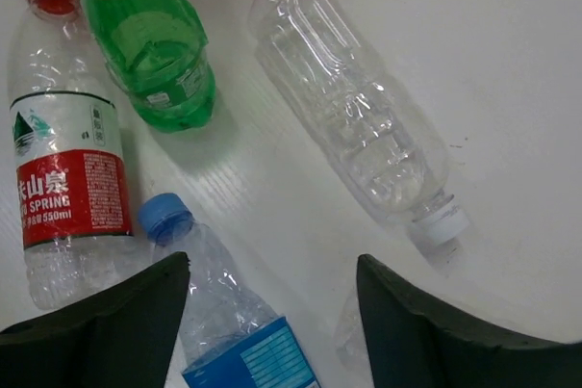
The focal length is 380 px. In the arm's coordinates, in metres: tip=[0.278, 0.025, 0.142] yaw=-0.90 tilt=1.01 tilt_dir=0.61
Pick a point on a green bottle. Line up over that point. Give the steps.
Green bottle: at (147, 29)
Going straight down, the gripper lands at: (262, 264)
Gap right in the image ~ -0.057 m
Gap up in the image ~ 0.107 m
Image right, in the arm's axes = (cos(yaw), sin(yaw)) = (cos(-0.90), sin(-0.90)) = (0.622, -0.783)
Image up, in the arm's axes = (-sin(yaw), cos(yaw)) = (0.783, 0.622)
Move = gap right * image right + gap up * image up = -0.057 * (0.622, -0.783) + 0.107 * (0.783, 0.622) = (0.048, 0.111) m
Goal = tip + move = (0.278, 0.025) + (0.048, 0.111) = (0.326, 0.136) m
Length of the move = sqrt(0.048**2 + 0.111**2) = 0.121 m
Already lined up (within 0.02 m)? 0.121 >= 0.02, so no
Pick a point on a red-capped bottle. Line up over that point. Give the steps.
Red-capped bottle: at (79, 243)
Going straight down, the gripper lands at: (262, 264)
Gap right in the image ~ -0.110 m
Gap up in the image ~ 0.012 m
Image right, in the arm's axes = (cos(yaw), sin(yaw)) = (cos(-0.90), sin(-0.90)) = (0.622, -0.783)
Image up, in the arm's axes = (-sin(yaw), cos(yaw)) = (0.783, 0.622)
Move = gap right * image right + gap up * image up = -0.110 * (0.622, -0.783) + 0.012 * (0.783, 0.622) = (-0.059, 0.094) m
Goal = tip + move = (0.278, 0.025) + (-0.059, 0.094) = (0.219, 0.119) m
Length of the move = sqrt((-0.059)**2 + 0.094**2) = 0.111 m
Already lined up (within 0.02 m)? 0.111 >= 0.02, so no
